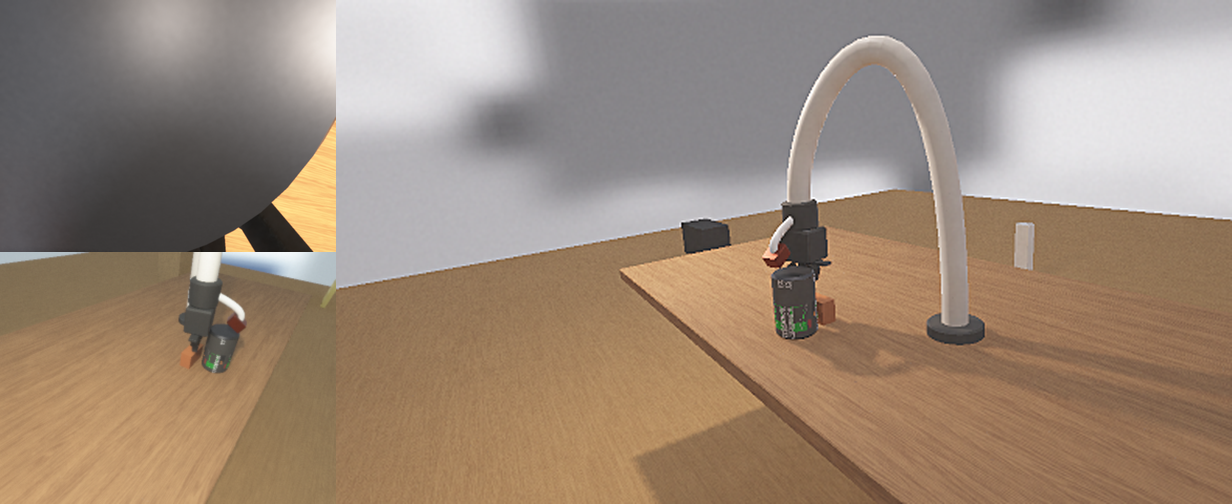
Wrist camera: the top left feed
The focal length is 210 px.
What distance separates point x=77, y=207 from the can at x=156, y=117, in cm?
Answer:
It's about 2 centimeters.
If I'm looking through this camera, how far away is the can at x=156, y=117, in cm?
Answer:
Approximately 2 centimeters.
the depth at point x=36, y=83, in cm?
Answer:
2 centimeters or so.
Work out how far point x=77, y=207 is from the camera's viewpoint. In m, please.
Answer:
The camera is 0.03 meters from point x=77, y=207.
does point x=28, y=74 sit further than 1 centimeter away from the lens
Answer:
Yep.
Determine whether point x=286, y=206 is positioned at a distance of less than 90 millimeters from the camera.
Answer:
Nope.
